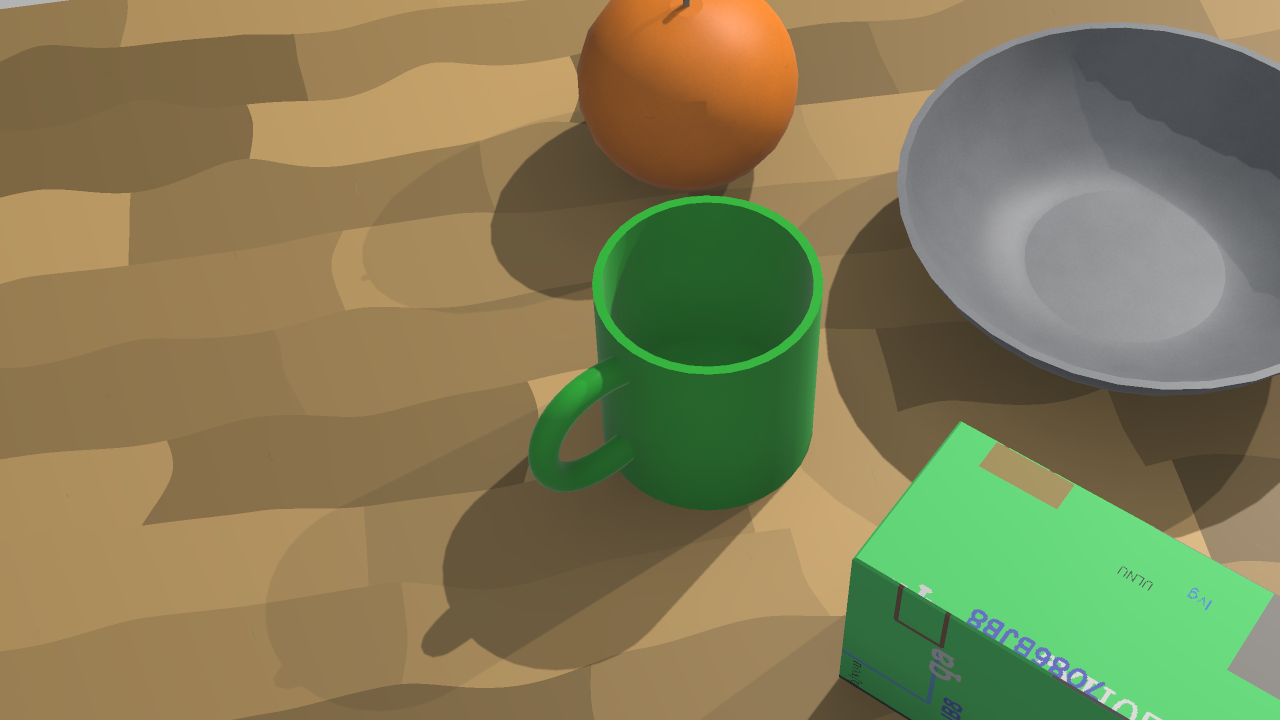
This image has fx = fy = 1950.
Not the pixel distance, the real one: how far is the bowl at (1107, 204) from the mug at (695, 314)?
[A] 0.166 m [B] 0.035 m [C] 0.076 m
A
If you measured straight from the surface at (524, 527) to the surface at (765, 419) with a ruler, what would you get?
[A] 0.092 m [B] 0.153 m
A
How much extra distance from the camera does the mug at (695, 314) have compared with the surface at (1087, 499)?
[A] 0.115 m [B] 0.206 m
A
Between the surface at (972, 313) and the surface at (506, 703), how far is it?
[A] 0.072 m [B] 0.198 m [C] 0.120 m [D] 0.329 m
B
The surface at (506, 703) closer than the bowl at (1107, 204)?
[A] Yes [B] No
A
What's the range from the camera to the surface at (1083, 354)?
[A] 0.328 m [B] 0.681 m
B
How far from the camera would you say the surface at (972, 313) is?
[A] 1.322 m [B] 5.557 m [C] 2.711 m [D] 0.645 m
D
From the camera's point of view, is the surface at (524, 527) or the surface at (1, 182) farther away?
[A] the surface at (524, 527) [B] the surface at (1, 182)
B
